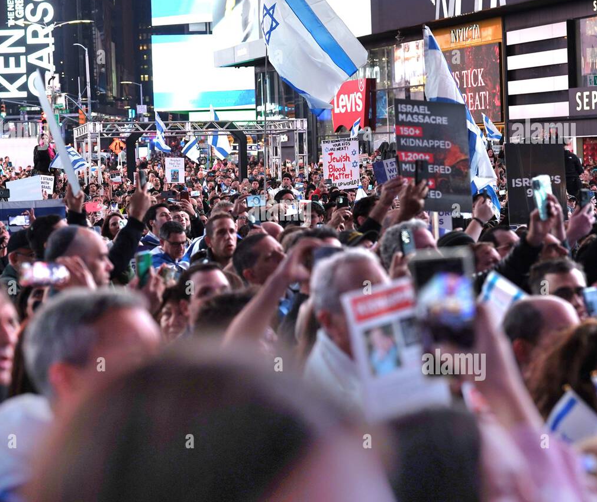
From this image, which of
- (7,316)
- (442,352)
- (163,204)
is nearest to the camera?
(442,352)

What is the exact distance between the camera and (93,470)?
1589mm

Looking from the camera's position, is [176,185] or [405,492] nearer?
[405,492]

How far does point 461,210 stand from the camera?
24.7 feet

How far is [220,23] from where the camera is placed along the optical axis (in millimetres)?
69723

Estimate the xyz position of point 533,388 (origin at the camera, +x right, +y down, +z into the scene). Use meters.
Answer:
(0.67, 0.39, 3.25)

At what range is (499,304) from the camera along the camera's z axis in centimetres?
356

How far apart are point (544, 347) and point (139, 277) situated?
1.72m

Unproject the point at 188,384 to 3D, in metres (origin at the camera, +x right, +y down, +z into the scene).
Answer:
(-0.15, 0.19, 1.59)

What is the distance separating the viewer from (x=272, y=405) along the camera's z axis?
5.09 feet

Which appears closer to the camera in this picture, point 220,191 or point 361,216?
point 361,216

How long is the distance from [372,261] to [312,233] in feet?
10.8

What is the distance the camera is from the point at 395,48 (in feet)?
170

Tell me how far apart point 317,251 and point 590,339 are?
2.82 ft

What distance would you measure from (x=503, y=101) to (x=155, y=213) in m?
35.5

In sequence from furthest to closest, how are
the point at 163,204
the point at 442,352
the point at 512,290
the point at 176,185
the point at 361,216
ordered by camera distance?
the point at 176,185 > the point at 163,204 > the point at 361,216 > the point at 512,290 > the point at 442,352

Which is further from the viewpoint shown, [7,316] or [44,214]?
[44,214]

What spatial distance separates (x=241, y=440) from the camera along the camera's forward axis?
162 cm

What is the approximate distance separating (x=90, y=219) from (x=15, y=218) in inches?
174

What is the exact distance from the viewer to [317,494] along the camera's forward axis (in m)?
1.53

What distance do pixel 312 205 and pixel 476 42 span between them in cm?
3480

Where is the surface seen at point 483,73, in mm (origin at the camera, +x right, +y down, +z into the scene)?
(7315, -7013, 45151)

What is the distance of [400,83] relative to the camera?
5207cm
